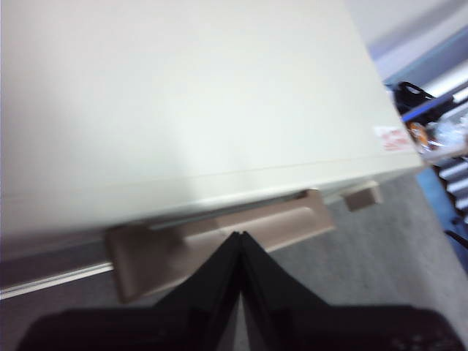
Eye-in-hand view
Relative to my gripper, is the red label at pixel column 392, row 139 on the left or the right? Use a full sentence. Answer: The lateral correction needed for the red label at pixel column 392, row 139 is to the right.
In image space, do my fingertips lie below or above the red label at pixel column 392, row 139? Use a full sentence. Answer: The fingertips appear below the red label at pixel column 392, row 139 in the shot.
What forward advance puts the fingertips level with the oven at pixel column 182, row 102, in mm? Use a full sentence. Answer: Depth-wise, along the approach, the oven at pixel column 182, row 102 lies in front of the fingers by 52 mm.
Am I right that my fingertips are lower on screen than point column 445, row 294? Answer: No.
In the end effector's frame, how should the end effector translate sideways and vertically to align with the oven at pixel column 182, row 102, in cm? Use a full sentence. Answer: The alignment correction needed for the oven at pixel column 182, row 102 in the gripper's frame is 2.8 cm left and 4.9 cm up.
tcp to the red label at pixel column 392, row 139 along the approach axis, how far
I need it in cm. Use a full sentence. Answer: The remaining forward travel before the fingers are even with the red label at pixel column 392, row 139 is 16.3 cm.
